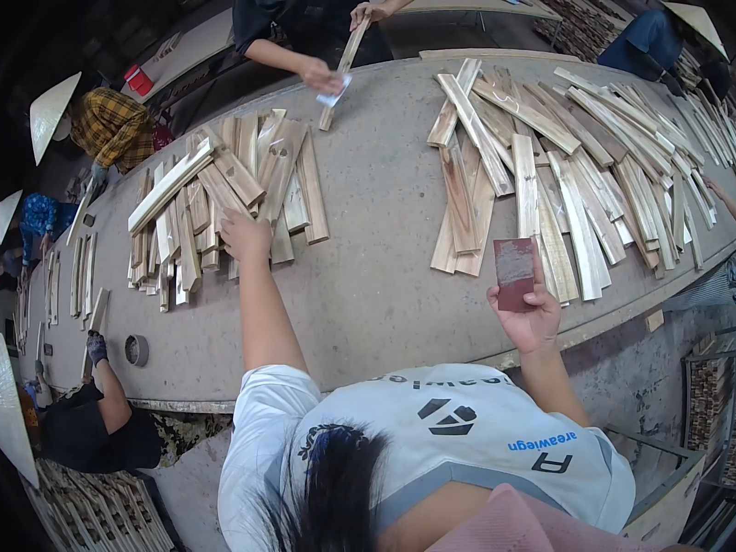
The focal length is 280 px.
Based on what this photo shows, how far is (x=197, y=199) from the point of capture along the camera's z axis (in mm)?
579

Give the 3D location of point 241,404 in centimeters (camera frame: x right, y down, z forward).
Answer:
(-15.9, 15.7, 29.9)

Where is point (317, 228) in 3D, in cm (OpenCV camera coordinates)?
(-11.4, -10.5, 61.9)

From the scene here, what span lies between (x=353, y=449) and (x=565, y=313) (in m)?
0.543

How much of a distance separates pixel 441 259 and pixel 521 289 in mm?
232

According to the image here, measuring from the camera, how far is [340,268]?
608 millimetres

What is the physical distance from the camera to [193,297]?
0.659m

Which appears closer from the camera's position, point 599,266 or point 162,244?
point 599,266

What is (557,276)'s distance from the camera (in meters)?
0.496

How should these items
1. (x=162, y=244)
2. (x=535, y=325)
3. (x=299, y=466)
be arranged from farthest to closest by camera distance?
(x=162, y=244) > (x=535, y=325) > (x=299, y=466)

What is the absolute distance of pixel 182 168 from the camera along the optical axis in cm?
55.5

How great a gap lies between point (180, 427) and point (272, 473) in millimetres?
948

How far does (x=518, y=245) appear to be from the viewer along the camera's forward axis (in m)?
0.329

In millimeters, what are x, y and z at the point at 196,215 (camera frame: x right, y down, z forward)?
(-403, -139, 563)

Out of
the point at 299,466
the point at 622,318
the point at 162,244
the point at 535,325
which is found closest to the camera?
the point at 299,466

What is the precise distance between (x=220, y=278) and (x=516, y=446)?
704mm

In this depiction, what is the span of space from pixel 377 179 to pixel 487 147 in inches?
10.92

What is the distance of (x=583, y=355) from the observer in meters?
1.194

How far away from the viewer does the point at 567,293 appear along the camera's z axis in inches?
19.10

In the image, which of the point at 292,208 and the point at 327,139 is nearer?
the point at 292,208

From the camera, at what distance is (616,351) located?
46.52 inches

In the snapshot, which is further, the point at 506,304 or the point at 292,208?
the point at 292,208

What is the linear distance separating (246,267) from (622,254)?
809 millimetres
